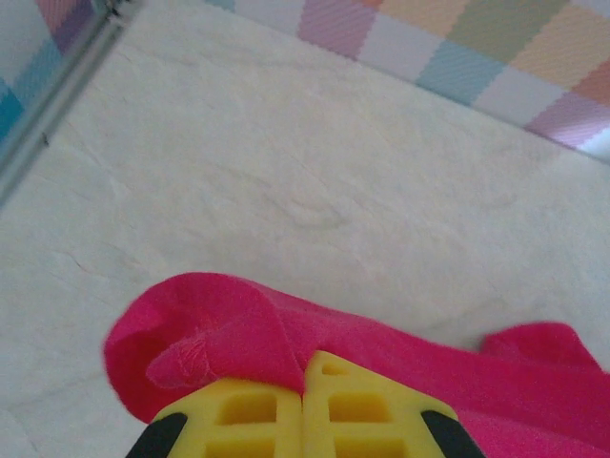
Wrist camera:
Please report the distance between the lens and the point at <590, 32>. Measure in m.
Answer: 0.404
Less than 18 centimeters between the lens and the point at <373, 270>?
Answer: No
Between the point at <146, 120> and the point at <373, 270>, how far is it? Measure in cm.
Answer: 30.0
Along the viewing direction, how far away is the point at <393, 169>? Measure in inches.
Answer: 18.2
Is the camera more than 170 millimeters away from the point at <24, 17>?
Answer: Yes
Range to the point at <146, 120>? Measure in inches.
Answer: 16.3
